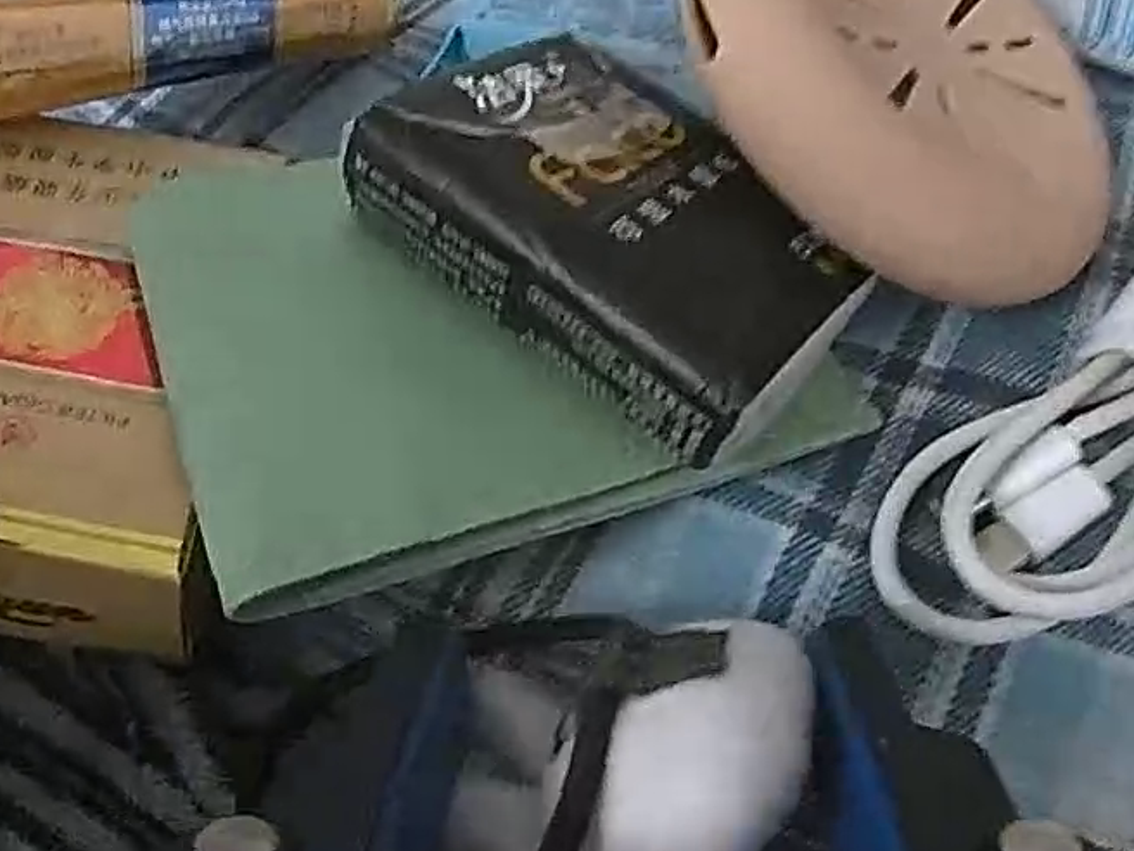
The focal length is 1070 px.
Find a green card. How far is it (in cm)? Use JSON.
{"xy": [420, 410], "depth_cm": 13.4}
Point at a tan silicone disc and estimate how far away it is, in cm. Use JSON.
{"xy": [904, 82], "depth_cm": 14.7}
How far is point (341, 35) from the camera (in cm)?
18.5
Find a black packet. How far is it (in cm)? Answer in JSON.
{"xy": [593, 237], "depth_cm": 12.9}
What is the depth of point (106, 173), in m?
0.158
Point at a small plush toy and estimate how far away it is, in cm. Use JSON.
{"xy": [662, 791], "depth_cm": 9.8}
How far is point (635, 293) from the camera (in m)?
0.126
